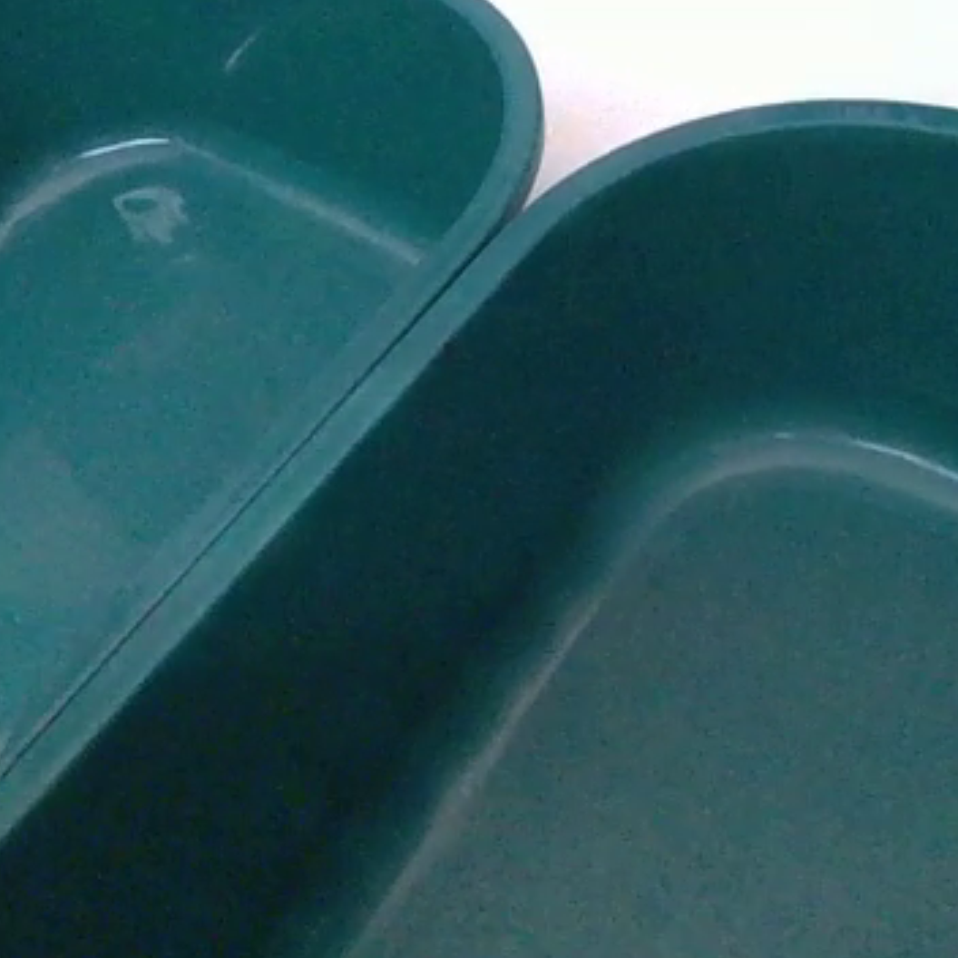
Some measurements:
Would the dark teal plastic tray at <630, 657> be to the right of the fingers in this picture? Answer in JSON.
Answer: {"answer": true}
In the direction the gripper is pointing, would moving 3.3 inches take the fingertips beyond the dark teal plastic tray at <630, 657>? Answer in JSON.
Answer: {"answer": true}
